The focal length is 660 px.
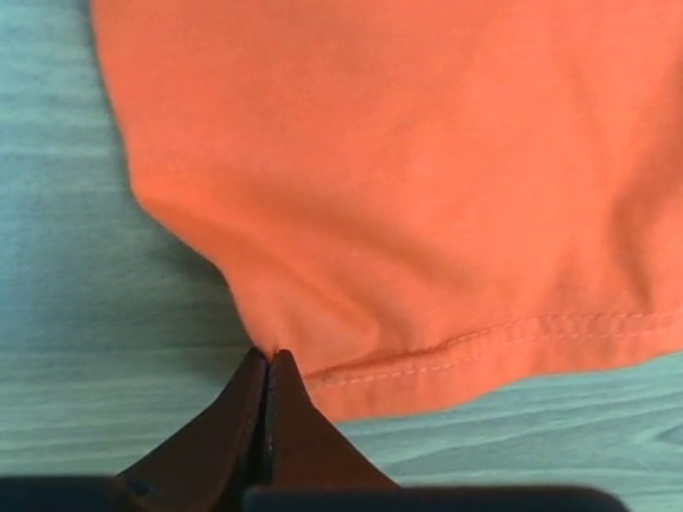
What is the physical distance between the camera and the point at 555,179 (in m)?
0.173

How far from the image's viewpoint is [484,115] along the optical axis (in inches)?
6.34

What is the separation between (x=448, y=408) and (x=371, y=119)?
0.089m

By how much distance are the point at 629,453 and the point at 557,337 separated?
2.62 inches

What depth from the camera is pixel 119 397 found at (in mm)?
161

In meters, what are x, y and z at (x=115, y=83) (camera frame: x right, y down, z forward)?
(-0.047, -0.036, 0.135)

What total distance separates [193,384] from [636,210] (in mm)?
124

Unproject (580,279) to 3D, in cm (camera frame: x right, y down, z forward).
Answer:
(6.5, 0.7, 18.4)

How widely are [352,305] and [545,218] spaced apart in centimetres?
5.5

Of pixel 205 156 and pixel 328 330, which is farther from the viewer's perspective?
pixel 328 330

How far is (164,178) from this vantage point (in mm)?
143

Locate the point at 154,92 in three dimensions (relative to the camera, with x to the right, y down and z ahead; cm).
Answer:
(-3.9, -3.4, 13.8)

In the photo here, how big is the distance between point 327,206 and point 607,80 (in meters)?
0.076

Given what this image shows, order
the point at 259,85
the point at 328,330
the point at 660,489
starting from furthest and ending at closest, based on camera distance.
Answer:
the point at 660,489 > the point at 328,330 > the point at 259,85

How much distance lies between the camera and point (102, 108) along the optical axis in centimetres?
13.8

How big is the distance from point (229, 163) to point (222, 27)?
2.8cm

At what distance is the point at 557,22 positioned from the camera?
15.9 cm

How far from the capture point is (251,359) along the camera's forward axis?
136 millimetres

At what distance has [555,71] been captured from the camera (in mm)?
163

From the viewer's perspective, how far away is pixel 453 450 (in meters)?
0.200

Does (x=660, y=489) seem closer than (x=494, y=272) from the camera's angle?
No

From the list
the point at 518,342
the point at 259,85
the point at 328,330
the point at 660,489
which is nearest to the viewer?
the point at 259,85

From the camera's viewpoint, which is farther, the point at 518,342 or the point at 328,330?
the point at 518,342
